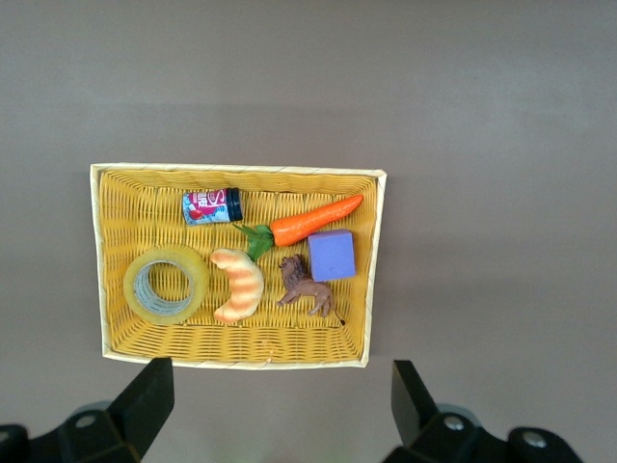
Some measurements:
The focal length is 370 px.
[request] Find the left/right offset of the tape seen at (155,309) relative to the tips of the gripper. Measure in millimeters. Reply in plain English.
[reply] Laterally, the tape seen at (155,309) lies away from the gripper tips by 213 mm left.
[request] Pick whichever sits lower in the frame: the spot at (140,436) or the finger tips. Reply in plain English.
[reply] In the frame, the spot at (140,436) appears lower than the finger tips.
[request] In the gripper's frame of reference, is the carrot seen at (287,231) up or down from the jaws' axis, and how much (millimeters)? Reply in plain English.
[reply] The gripper's vertical error to the carrot seen at (287,231), expressed in its own frame, is 20 mm up.
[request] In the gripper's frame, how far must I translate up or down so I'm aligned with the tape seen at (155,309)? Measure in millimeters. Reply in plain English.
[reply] In the tool frame, the vertical correction needed to align with the tape seen at (155,309) is 95 mm down.
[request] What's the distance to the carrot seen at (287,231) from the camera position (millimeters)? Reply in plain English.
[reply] Seen from the camera, the carrot seen at (287,231) lies at a depth of 531 mm.
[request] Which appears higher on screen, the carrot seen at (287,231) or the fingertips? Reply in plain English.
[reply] The carrot seen at (287,231) is higher in the picture.
